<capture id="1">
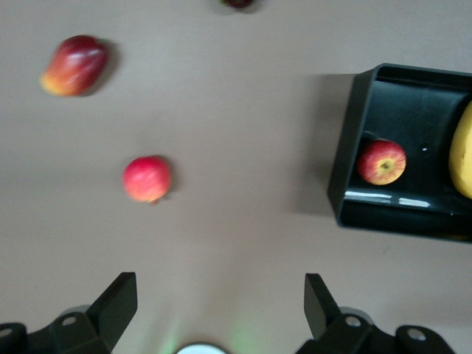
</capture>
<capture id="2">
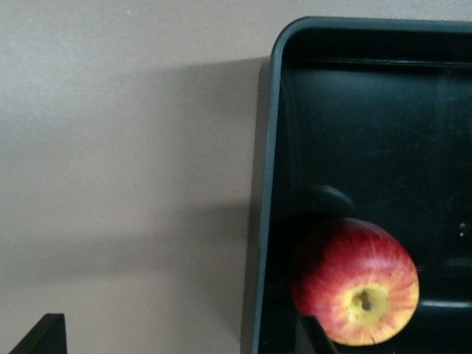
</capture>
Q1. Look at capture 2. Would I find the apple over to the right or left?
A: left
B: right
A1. B

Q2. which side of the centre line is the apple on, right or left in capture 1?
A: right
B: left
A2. A

